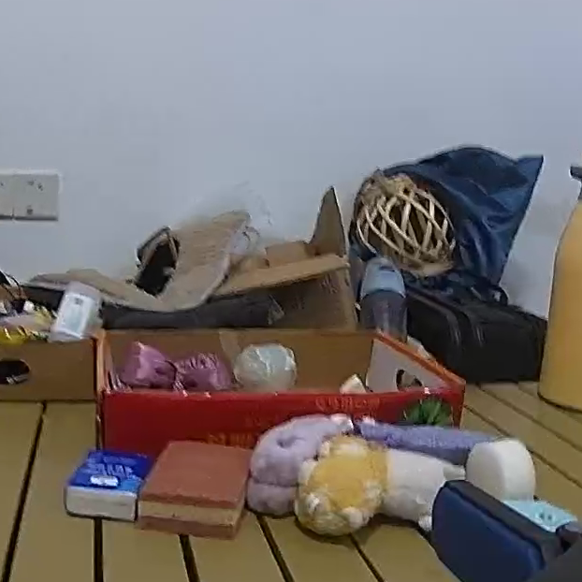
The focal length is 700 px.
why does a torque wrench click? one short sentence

It clicks to tell you the set torque has been reached.

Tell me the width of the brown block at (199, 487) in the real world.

71 mm

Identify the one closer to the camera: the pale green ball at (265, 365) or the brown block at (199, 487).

the brown block

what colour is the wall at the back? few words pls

pale bluish white

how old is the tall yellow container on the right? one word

Unknown

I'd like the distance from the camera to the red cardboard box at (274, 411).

569 mm

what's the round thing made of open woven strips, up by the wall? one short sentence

It's a woven ball, like rattan or cane.

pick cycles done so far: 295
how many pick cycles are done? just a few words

295 pick cycles

